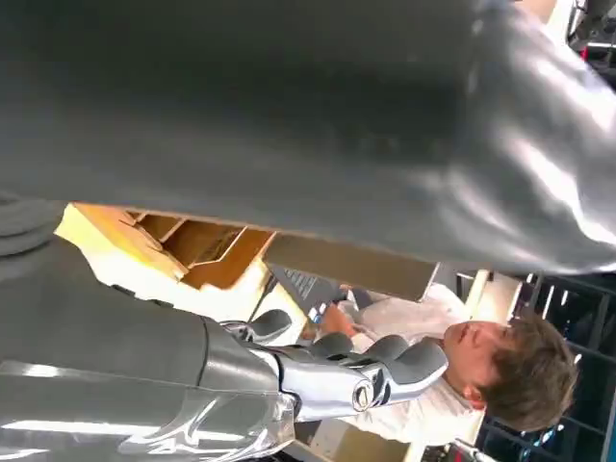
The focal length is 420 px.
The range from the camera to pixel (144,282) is 0.435 m.
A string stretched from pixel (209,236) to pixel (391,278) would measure 0.204 m.
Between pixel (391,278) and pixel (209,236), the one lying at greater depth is pixel (391,278).
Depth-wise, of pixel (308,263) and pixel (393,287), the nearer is pixel (393,287).
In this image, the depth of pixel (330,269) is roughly 0.492 m.
